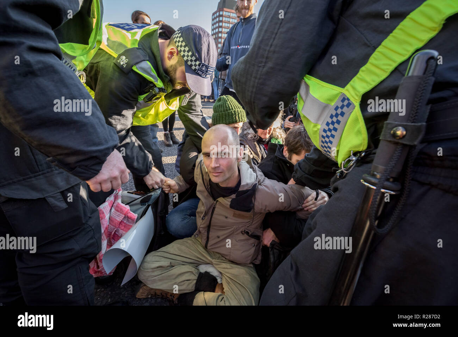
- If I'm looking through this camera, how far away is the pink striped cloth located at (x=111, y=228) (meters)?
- roughly 1.285 m
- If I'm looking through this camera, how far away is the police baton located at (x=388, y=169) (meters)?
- roughly 0.597 m
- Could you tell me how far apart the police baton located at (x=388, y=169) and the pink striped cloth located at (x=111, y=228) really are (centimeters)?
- roughly 110.8 cm
